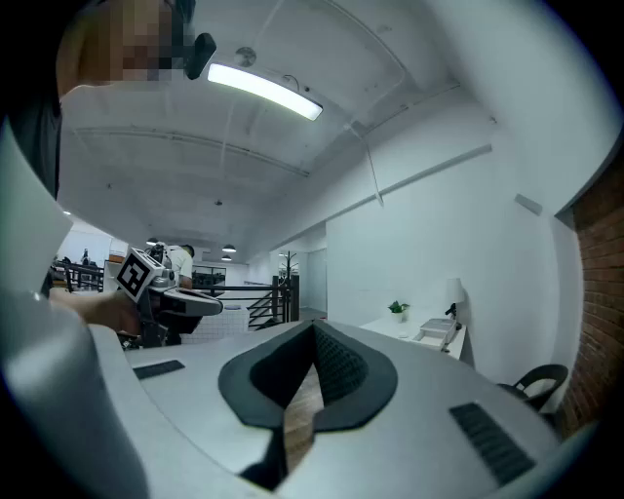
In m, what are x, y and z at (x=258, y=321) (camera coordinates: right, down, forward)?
(-1.575, 2.100, 3.795)

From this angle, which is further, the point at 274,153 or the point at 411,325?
the point at 274,153

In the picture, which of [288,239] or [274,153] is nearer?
[274,153]

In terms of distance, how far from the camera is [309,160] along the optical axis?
2.70 metres

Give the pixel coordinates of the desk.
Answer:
[408,327]

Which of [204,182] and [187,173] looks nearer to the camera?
[187,173]

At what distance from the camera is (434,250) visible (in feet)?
3.54

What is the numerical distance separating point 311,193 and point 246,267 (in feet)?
15.01

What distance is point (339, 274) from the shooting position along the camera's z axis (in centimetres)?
205.1

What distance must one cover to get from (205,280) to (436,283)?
25.433ft

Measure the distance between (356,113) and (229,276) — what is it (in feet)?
22.06

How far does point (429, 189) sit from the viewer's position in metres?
1.14

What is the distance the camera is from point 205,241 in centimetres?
578.7

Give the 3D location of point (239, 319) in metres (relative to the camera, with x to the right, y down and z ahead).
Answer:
(-1.042, 0.998, 1.802)

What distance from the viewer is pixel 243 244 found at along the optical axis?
592.9 centimetres

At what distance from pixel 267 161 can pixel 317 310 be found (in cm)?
496.2

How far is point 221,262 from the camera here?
5928 mm

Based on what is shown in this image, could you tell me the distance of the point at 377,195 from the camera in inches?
62.47
